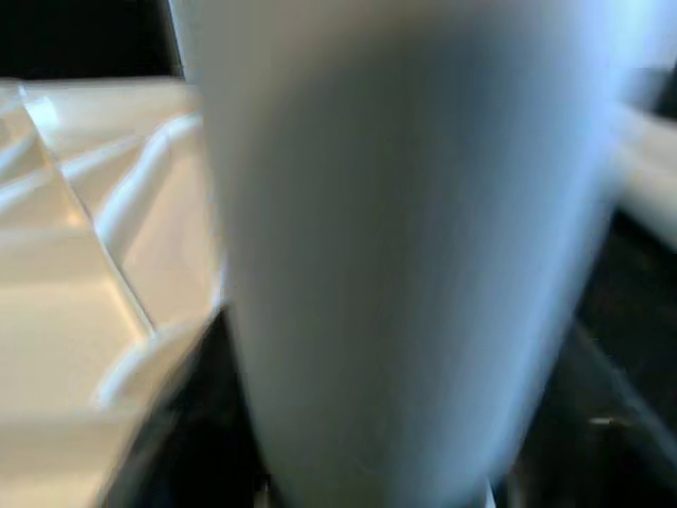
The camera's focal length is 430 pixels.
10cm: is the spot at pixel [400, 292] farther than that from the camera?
No.
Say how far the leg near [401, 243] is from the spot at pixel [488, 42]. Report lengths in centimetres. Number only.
2.2
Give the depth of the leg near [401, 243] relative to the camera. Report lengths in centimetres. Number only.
4.8
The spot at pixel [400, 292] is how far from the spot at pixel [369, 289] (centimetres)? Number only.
0.4
